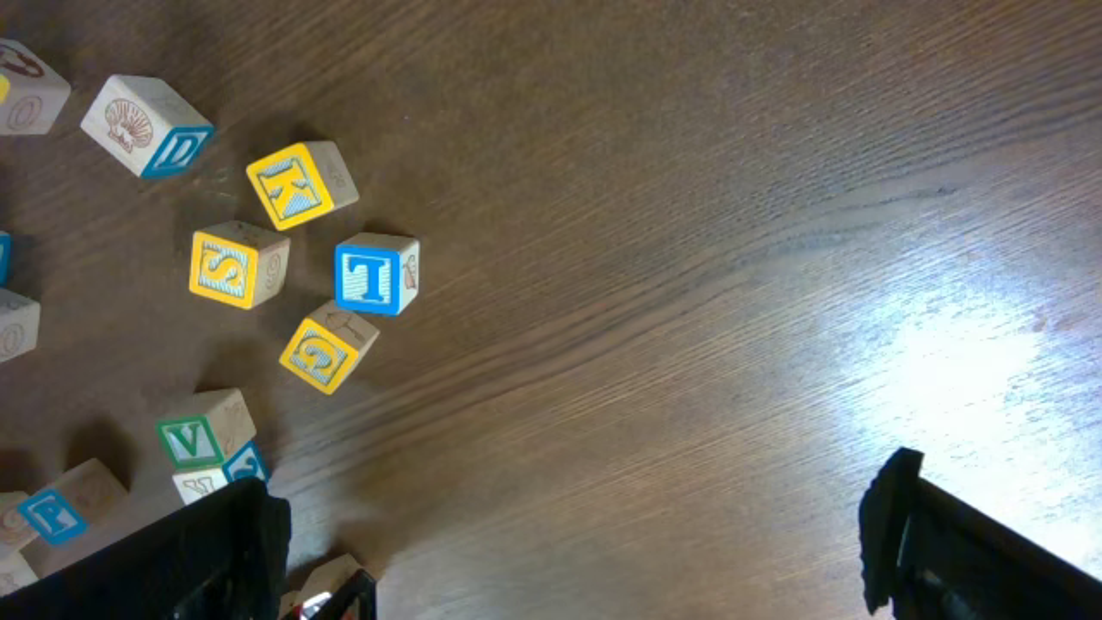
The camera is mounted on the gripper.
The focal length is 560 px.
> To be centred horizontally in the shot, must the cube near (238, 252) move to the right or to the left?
Right
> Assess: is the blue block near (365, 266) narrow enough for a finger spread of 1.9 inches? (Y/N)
Y
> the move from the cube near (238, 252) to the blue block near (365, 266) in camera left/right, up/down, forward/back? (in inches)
Right by 2.3 inches, down by 0.3 inches and back by 0.1 inches
